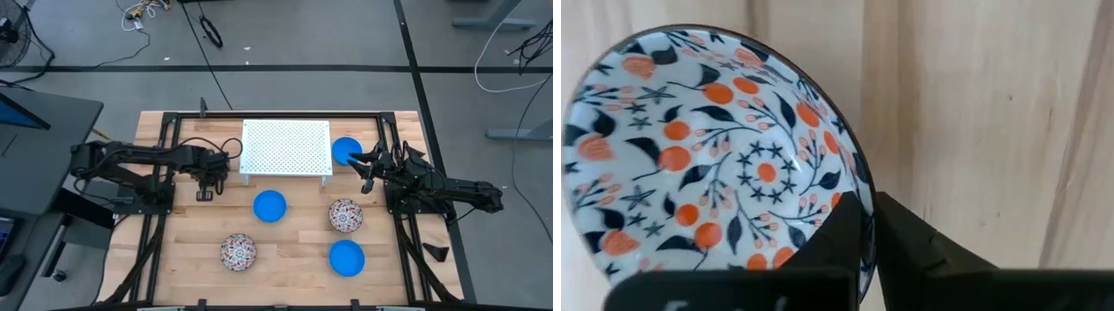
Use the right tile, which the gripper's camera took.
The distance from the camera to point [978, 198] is six inches.
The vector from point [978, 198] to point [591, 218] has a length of seven inches.
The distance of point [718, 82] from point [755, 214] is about three inches.
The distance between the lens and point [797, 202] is six inches.
